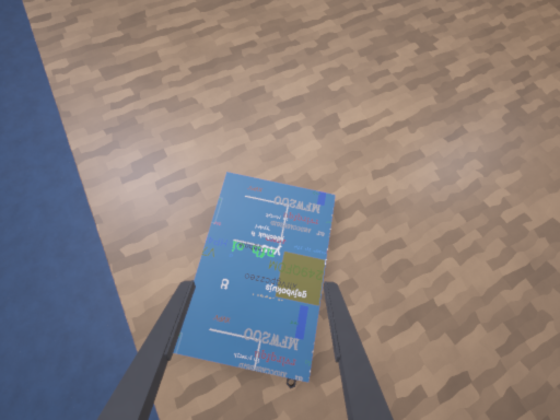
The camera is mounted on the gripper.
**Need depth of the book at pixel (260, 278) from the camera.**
approximately 0.269 m

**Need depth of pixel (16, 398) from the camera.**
approximately 0.857 m

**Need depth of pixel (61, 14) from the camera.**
approximately 0.388 m

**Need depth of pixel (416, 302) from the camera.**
approximately 0.286 m

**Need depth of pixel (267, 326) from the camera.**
approximately 0.255 m

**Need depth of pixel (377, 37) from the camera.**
approximately 0.413 m

